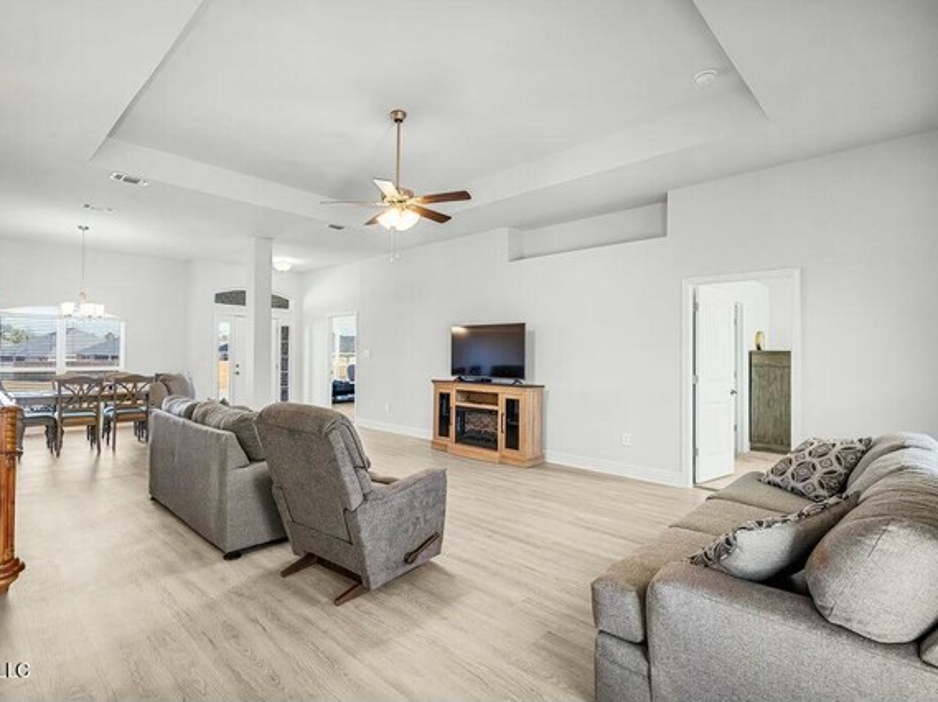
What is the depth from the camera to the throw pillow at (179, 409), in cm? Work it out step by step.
Edges: (162, 402), (194, 409)
Actual size across the line of sight ~ 25.1 cm
Size in the image = sqrt((194 - 162)**2 + (409 - 402)**2) = 33 px
Focal length ~ 500 px
Distance = focal length * actual size / size in the image = 500 * 25.1 / 33 = 380.3 cm
